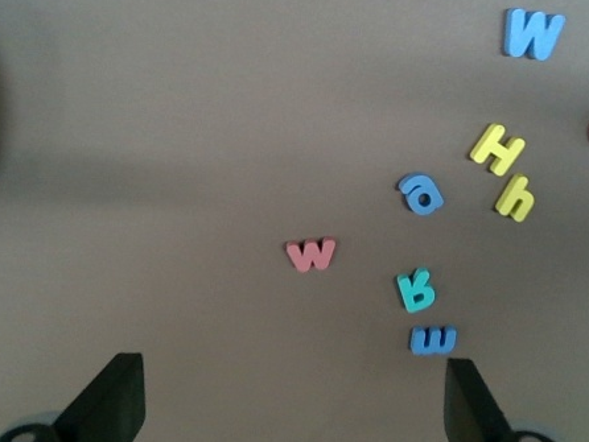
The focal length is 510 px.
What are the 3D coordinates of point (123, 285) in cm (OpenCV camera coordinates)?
(-12.7, 4.8, 39.5)

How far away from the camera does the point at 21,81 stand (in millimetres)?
327

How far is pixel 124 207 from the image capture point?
1.210ft

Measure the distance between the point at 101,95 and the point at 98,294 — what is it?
0.151 meters

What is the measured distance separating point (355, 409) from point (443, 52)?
316 mm

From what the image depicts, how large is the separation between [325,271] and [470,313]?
0.136 metres

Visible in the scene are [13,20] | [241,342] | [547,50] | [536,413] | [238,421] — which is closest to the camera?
[13,20]

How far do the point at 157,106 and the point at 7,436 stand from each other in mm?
260

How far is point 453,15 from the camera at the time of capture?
0.330 metres

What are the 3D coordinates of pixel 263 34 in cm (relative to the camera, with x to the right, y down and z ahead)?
(-2.0, -12.1, 32.7)

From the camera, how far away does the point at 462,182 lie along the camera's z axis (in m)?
0.382

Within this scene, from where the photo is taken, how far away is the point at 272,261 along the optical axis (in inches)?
15.62

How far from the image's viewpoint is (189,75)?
1.096 feet

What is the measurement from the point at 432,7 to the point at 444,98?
63 millimetres

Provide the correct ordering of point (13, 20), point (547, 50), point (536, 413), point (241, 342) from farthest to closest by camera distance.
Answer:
point (536, 413)
point (241, 342)
point (547, 50)
point (13, 20)

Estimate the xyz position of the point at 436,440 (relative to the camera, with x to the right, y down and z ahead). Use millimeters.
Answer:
(136, 209, 492)

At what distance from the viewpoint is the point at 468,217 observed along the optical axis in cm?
39.5

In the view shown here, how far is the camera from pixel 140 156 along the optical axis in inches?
13.93

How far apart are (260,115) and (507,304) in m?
0.265

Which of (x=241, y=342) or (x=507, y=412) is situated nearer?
(x=241, y=342)

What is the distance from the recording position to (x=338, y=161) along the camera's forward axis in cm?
36.7

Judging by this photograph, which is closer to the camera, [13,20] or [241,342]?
[13,20]

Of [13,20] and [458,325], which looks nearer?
[13,20]
